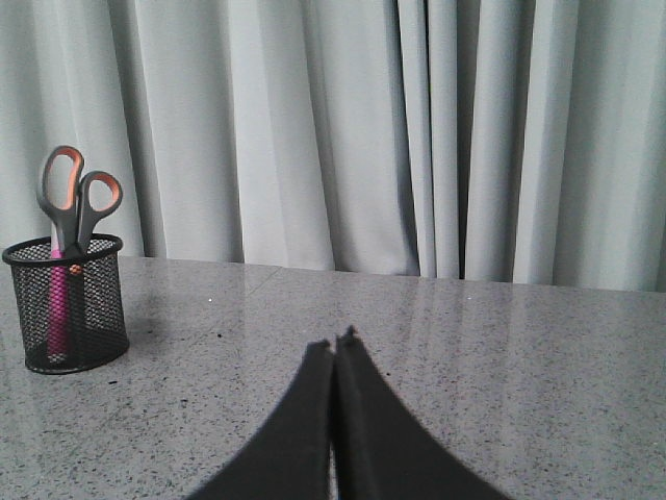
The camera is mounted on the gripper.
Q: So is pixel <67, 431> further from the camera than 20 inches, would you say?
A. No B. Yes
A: A. No
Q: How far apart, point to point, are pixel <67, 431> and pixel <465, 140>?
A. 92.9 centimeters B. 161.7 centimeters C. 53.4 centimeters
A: C. 53.4 centimeters
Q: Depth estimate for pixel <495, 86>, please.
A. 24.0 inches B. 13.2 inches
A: A. 24.0 inches
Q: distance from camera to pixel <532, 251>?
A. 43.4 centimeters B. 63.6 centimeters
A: B. 63.6 centimeters
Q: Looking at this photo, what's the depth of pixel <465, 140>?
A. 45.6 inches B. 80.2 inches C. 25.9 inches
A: C. 25.9 inches
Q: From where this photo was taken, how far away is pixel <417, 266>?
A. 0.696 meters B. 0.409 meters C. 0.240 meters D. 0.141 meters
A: A. 0.696 meters
